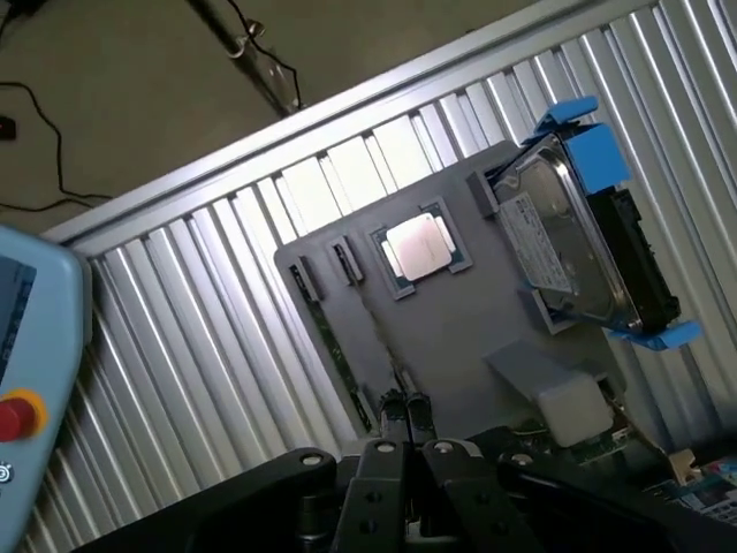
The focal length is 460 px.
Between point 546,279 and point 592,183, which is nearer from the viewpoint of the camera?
point 592,183

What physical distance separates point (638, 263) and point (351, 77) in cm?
105.4

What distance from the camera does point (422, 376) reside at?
35.2cm

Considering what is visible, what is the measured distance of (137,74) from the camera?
1172mm

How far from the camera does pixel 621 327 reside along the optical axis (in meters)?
0.217

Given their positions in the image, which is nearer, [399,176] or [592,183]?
[592,183]

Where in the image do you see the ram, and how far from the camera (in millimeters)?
(335, 347), 350 millimeters

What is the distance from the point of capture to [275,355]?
36.3 cm

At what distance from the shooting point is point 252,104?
1.155 m

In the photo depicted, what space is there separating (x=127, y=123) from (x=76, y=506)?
1.074 m

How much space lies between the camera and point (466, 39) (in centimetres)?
34.8

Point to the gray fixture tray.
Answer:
[461, 347]

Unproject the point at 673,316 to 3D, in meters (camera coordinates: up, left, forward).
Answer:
(-0.015, -0.135, 0.199)

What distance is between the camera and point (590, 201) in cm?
19.9

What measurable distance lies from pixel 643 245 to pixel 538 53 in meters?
0.222

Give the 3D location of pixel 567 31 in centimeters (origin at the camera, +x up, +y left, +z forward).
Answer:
(19.3, -15.4, 34.7)

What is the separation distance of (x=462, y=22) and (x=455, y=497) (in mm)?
1240

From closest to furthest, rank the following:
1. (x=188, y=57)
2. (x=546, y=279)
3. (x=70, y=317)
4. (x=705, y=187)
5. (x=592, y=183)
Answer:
(x=592, y=183) → (x=546, y=279) → (x=70, y=317) → (x=705, y=187) → (x=188, y=57)

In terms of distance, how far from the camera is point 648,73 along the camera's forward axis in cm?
34.6
